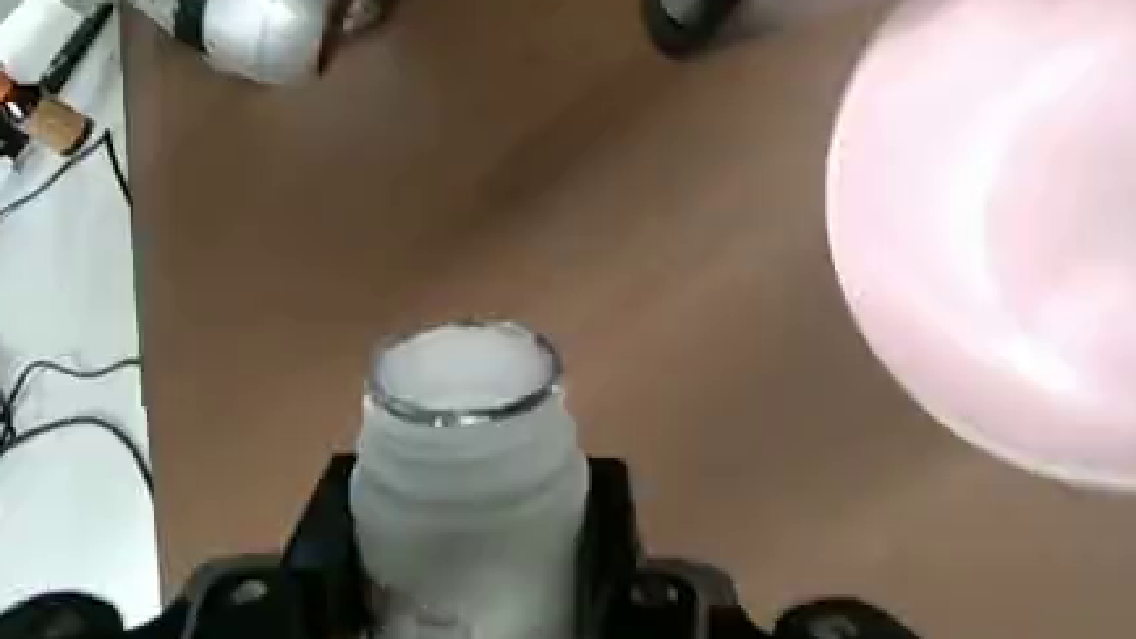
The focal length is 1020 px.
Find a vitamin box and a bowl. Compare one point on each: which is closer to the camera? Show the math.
Vitamin box: at (464, 572), depth ≈ 12.4 cm
Bowl: at (1118, 229), depth ≈ 28.5 cm
Depths: 12.4 < 28.5
Closer to the camera: vitamin box
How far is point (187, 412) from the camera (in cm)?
66.7
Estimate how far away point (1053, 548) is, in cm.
35.8
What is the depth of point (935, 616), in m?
0.368
